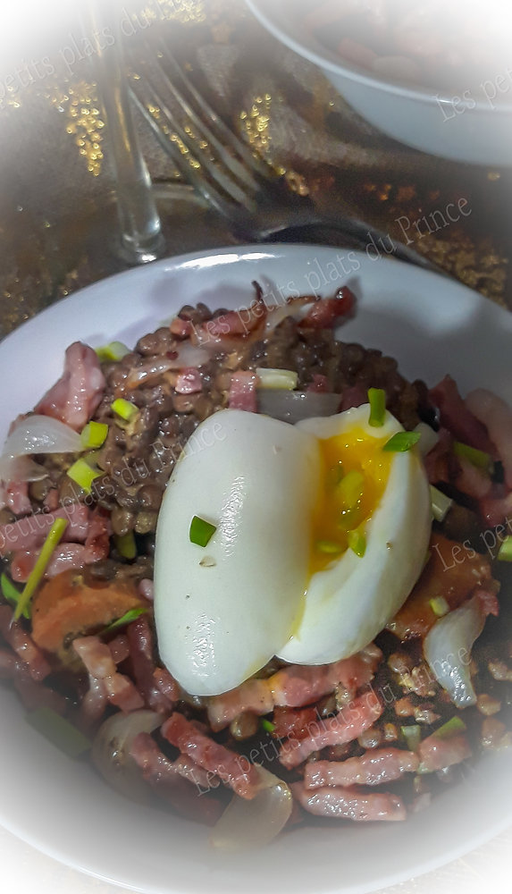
Edge to edge, the soft-boiled egg spans 0.056 meters.
Of the metal fork at pixel [238, 166] and the sliced onion at pixel [455, 651], the camera is closer to the sliced onion.
The physical width of the metal fork at pixel [238, 166] comes out to 0.021 meters.
